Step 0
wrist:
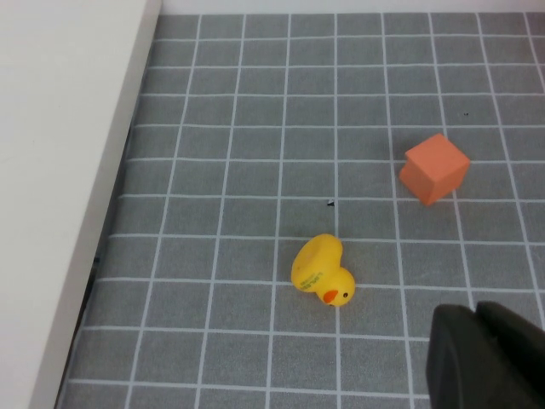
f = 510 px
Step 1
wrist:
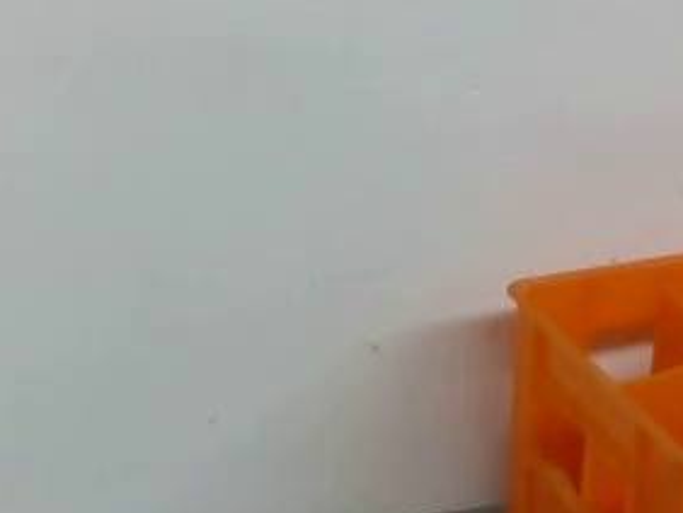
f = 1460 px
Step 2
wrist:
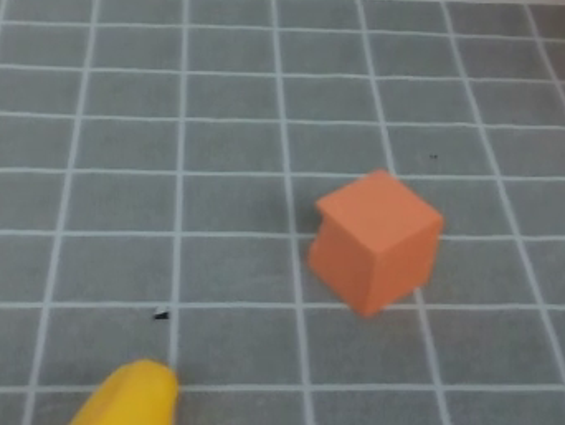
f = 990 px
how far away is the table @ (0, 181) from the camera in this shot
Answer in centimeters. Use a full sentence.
The z-distance from the camera to the table @ (0, 181) is 44.6 centimeters.

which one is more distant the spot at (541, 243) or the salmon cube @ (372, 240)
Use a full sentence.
Of the spot at (541, 243) and the salmon cube @ (372, 240), the more remote from the camera is the spot at (541, 243).

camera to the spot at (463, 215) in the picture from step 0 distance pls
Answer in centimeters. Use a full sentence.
The spot at (463, 215) in the picture from step 0 lies at roughly 42.9 centimeters from the camera.

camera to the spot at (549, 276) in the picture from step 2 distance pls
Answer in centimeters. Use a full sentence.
The picture puts the spot at (549, 276) in the picture from step 2 at a depth of 42.3 centimeters.

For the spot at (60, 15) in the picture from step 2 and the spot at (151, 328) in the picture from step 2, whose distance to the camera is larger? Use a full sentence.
Of the spot at (60, 15) in the picture from step 2 and the spot at (151, 328) in the picture from step 2, the more distant from the viewpoint is the spot at (60, 15) in the picture from step 2.

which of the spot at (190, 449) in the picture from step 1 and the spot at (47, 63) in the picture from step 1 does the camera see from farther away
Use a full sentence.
Looking at the spot at (190, 449) in the picture from step 1 and the spot at (47, 63) in the picture from step 1, the one further back is the spot at (190, 449) in the picture from step 1.

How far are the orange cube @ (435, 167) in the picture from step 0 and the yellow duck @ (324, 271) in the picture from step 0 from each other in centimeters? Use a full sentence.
distance from the orange cube @ (435, 167) in the picture from step 0 to the yellow duck @ (324, 271) in the picture from step 0 is roughly 12.9 centimeters

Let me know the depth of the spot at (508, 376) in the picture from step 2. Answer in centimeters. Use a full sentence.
The camera depth at the spot at (508, 376) in the picture from step 2 is 38.2 centimeters.

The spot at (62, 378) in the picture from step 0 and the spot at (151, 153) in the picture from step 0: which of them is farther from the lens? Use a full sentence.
Checking the spot at (62, 378) in the picture from step 0 against the spot at (151, 153) in the picture from step 0, the farther from the camera turns out to be the spot at (151, 153) in the picture from step 0.

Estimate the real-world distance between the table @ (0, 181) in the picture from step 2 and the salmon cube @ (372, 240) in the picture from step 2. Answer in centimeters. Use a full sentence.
The direct distance between the table @ (0, 181) in the picture from step 2 and the salmon cube @ (372, 240) in the picture from step 2 works out to 17.6 centimeters.

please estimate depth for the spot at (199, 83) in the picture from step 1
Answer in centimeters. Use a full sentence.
The spot at (199, 83) in the picture from step 1 is at a depth of 55.8 centimeters.

